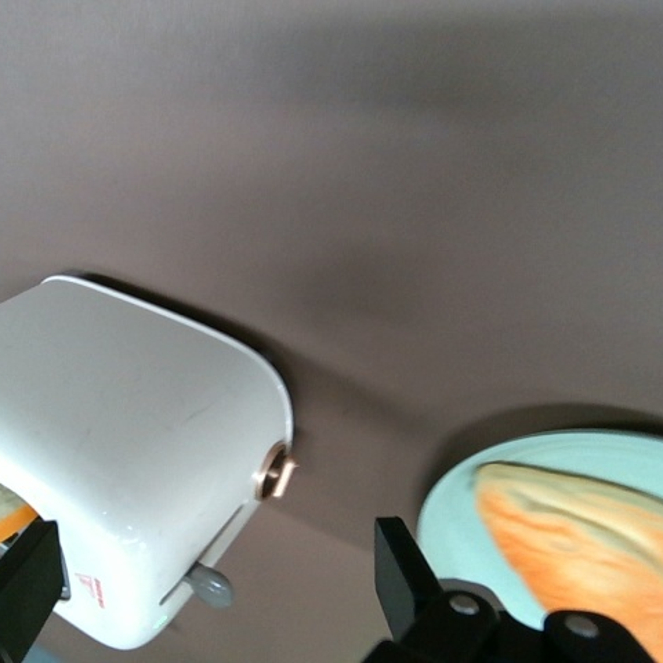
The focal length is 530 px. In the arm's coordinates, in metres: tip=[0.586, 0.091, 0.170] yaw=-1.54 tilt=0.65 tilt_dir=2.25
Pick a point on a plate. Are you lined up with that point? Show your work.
Plate: pixel (654, 466)
Where the gripper would land, going straight down: (406, 292)
Error right in the picture ≈ 0.130 m
Error up in the picture ≈ -0.064 m
Picture right, in the arm's axes = (cos(yaw), sin(yaw)) = (cos(-1.54), sin(-1.54)) = (0.031, -1.000)
Picture up, in the arm's axes = (-sin(yaw), cos(yaw)) = (1.000, 0.031)
Move = error right · picture right + error up · picture up = 0.130 · (0.031, -1.000) + (-0.064) · (1.000, 0.031) = (-0.060, -0.132) m
New position = tip + move = (0.586, 0.091) + (-0.060, -0.132) = (0.526, -0.041) m
Distance to move = √((-0.060)² + (-0.132)²) = 0.145 m
Lined up (within 0.02 m)? 0.145 ≥ 0.02, so no
